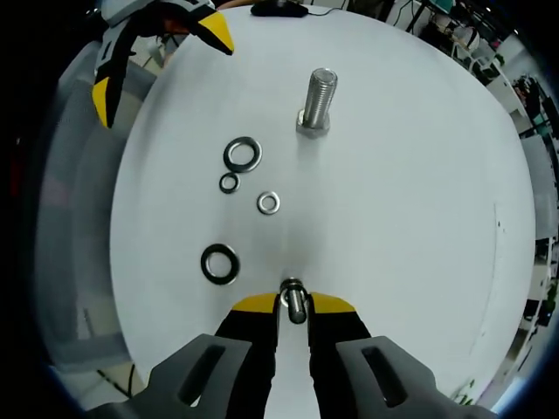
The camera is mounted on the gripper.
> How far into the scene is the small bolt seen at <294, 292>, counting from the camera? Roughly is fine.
around 0.12 m
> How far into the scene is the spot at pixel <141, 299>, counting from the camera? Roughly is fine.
around 0.14 m
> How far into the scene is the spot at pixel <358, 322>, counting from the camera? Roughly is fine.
around 0.07 m
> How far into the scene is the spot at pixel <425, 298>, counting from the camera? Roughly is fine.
around 0.14 m
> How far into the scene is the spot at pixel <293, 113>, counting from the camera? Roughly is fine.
around 0.16 m
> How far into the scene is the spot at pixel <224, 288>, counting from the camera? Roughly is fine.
around 0.14 m
